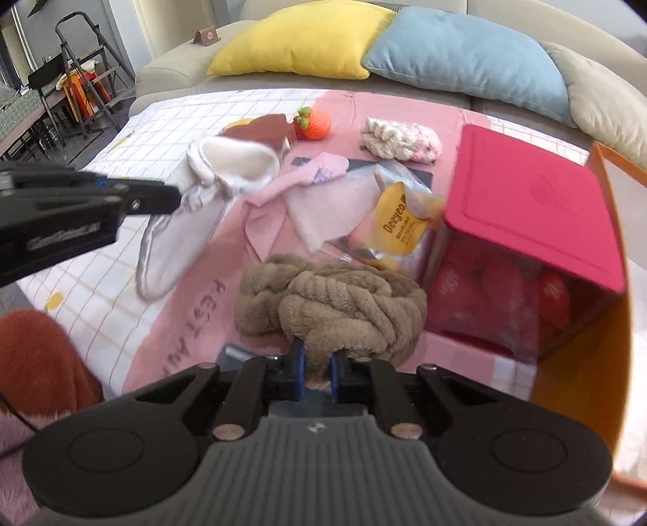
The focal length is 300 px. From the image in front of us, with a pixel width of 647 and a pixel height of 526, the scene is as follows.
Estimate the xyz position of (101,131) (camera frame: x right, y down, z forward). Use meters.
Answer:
(-1.758, -1.140, 1.785)

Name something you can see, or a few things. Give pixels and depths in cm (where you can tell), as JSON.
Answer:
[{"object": "yellow snack packet", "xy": [398, 223], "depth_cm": 24.2}, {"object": "red box", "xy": [533, 202], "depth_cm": 13.7}, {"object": "sock", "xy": [182, 239]}, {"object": "brown knotted plush", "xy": [347, 304], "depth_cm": 12.7}, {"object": "orange open carton", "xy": [607, 170]}]

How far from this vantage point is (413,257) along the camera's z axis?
0.784 feet

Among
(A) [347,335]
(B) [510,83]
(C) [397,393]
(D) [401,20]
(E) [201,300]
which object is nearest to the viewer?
(C) [397,393]

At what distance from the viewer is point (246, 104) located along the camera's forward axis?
0.50 m

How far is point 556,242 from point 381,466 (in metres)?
0.14

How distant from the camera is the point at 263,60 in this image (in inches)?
21.42

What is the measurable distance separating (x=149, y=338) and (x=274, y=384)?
0.22m

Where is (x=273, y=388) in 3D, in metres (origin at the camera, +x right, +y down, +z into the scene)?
(-0.013, 0.034, 0.084)

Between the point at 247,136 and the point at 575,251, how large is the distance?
0.38 metres

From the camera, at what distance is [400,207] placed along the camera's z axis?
24.4 cm

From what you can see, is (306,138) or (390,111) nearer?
(306,138)

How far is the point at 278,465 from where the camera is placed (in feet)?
0.15

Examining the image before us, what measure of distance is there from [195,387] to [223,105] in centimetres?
59.1

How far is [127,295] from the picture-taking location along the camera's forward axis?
278 millimetres

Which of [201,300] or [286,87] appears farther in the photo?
[286,87]

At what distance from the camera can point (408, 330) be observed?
0.13 m

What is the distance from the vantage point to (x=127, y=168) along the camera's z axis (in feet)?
1.44
